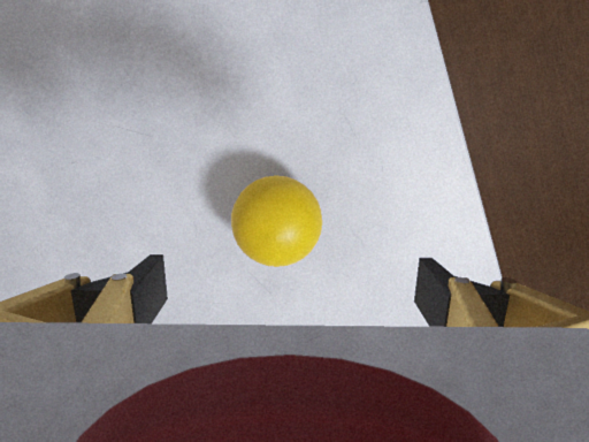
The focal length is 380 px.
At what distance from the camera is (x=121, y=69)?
0.274 meters

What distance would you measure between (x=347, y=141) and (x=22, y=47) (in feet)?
0.806

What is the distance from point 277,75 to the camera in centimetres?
27.3

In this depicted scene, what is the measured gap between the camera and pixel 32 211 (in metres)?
0.314

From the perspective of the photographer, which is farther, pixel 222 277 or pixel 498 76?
pixel 498 76

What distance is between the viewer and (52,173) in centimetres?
30.2

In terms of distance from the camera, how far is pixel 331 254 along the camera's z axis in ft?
1.053

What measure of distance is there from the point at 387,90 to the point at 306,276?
16.4 centimetres

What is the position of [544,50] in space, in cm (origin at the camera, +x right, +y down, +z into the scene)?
(70.6, -48.2, 106.1)

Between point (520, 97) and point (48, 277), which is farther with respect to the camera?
point (520, 97)

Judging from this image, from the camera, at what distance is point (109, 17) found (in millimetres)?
263

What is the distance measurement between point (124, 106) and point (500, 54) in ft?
3.703

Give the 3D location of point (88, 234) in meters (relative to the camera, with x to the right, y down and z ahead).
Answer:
(-0.176, 0.011, 0.320)

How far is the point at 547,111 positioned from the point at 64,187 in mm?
1274

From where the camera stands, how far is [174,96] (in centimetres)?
28.0

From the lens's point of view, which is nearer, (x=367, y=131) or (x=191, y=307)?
(x=367, y=131)

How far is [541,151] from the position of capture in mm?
1158
